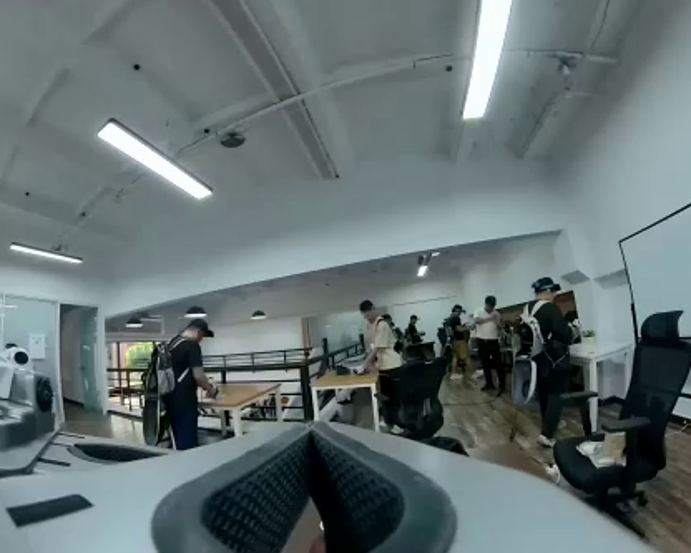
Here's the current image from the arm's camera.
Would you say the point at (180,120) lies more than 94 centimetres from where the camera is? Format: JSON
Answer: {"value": true}
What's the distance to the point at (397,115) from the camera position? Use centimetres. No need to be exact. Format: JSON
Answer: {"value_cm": 250}
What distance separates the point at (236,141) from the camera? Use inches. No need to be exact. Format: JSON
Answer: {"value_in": 67}
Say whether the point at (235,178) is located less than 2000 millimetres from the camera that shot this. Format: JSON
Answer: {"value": false}
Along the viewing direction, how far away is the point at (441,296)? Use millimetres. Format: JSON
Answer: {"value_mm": 5344}
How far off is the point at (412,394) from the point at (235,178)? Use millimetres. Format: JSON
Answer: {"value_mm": 3367}
